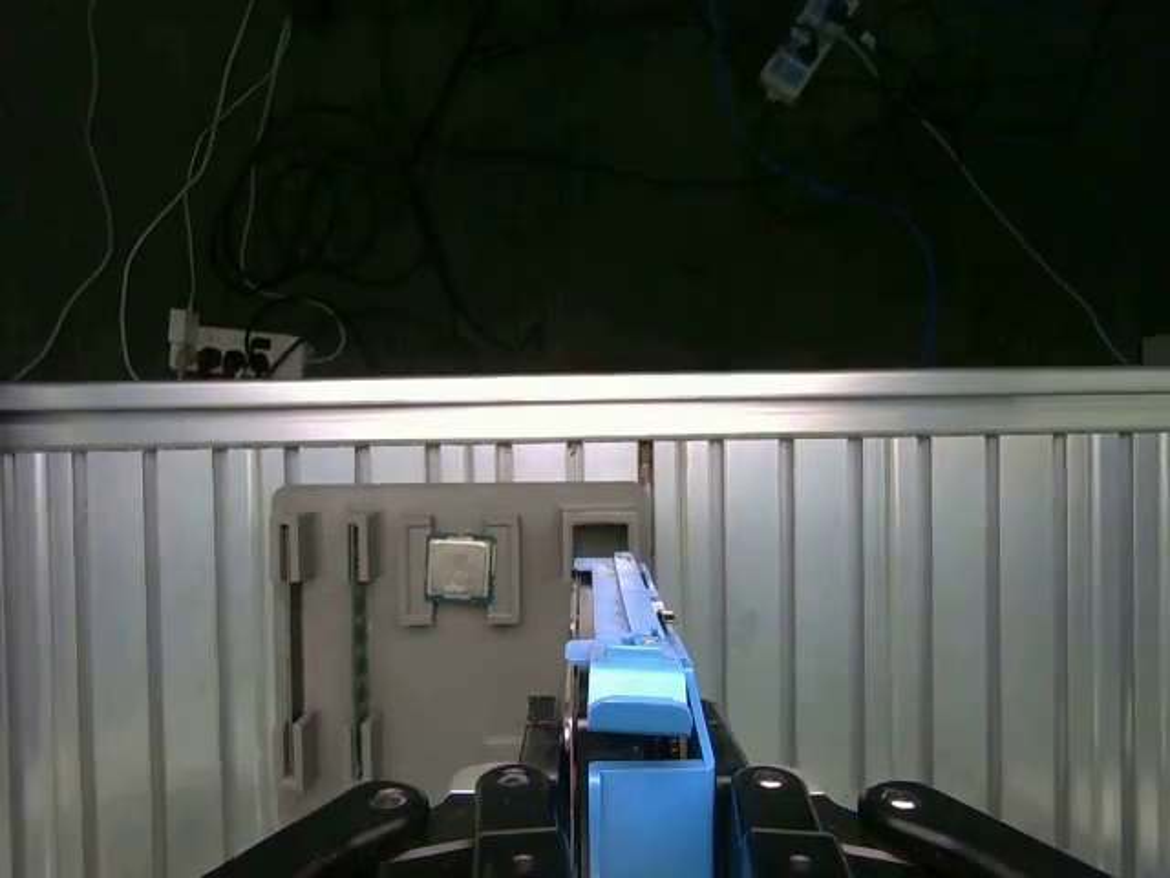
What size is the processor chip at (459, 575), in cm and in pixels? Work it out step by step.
Physical span ≈ 3.4 cm
Opposite edges: (458, 600), (461, 536)
Span in the image = √((461 − 458)² + (600 − 536)²) = 64 px
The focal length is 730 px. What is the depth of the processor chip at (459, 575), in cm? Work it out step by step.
Depth = focal length × physical span / span in the image = 730 × 3.4 / 64 = 38.8 cm
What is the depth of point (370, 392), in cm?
40.6
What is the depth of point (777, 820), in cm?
9.9
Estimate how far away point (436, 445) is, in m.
0.41
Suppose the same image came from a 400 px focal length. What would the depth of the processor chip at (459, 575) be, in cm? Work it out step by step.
Depth = focal length × physical span / span in the image = 400 × 3.4 / 64 = 21.2 cm
